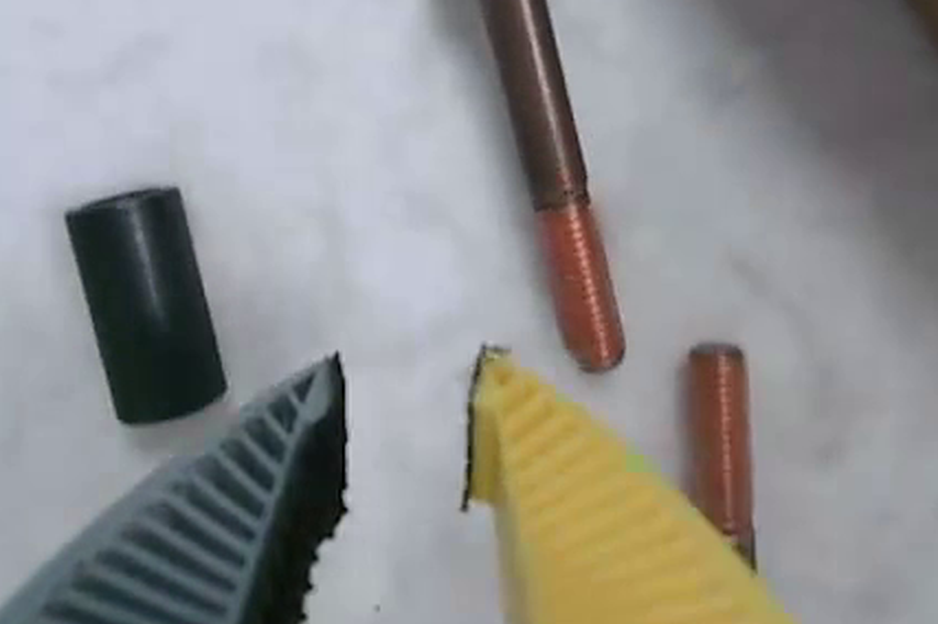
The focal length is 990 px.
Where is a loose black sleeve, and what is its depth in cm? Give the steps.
Position in the image: (148, 304)
Edges: (120, 194), (176, 418)
Span in pixels = √((176 - 120)² + (418 - 194)²) = 231 px
Actual span ≈ 3.6 cm
Distance = focal length · actual span / span in pixels = 990 · 3.6 / 231 = 15.4 cm
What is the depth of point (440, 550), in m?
0.171
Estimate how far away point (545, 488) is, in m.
0.101
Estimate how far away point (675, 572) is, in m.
0.089
